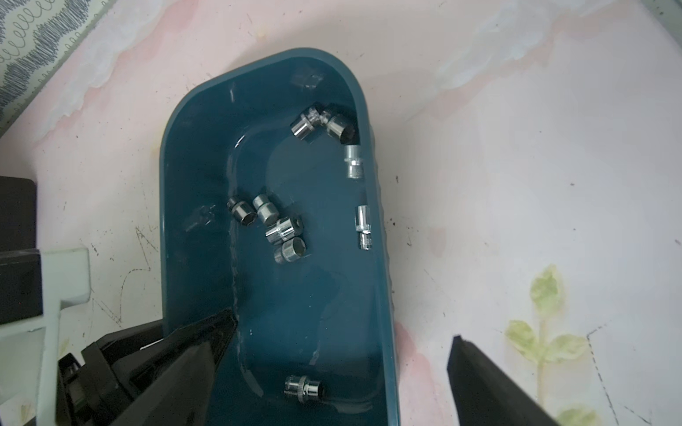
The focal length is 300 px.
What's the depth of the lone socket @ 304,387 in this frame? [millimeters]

232 mm

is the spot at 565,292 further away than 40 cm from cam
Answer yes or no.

no

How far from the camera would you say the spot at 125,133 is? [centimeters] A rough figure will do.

33 cm

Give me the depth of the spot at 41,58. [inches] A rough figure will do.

16 in

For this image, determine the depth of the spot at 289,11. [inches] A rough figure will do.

10 in

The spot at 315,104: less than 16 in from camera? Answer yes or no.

yes

